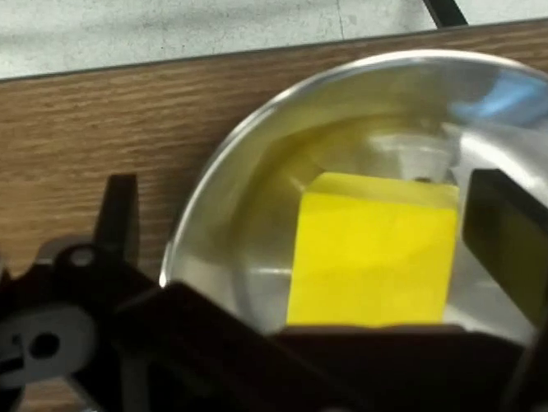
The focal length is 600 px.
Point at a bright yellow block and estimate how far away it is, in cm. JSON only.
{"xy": [378, 222], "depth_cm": 15.1}
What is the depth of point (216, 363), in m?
0.081
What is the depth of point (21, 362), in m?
0.113
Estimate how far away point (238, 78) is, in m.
0.179
